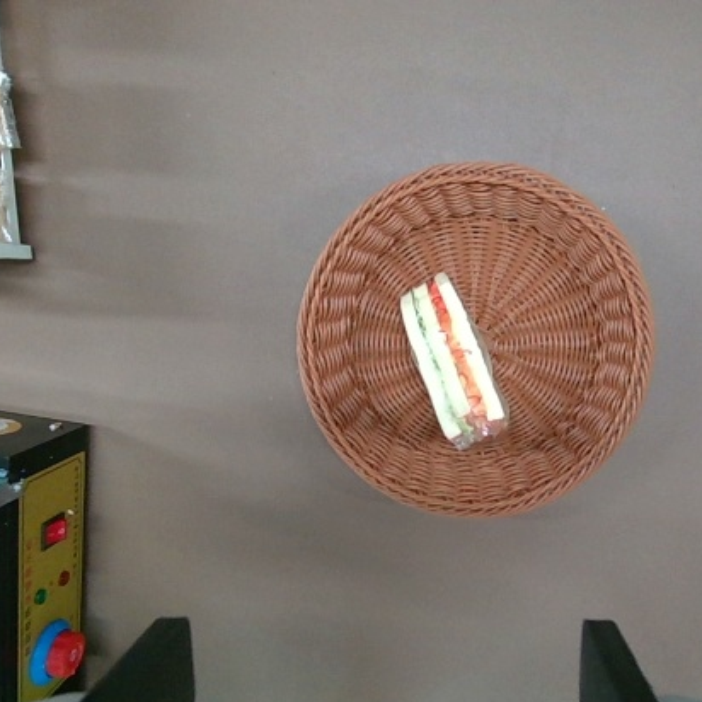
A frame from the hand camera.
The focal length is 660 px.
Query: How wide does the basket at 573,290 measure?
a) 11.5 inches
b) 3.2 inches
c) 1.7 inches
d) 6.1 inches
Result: a)
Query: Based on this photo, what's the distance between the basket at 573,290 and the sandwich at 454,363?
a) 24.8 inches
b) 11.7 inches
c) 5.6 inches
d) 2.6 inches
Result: c)
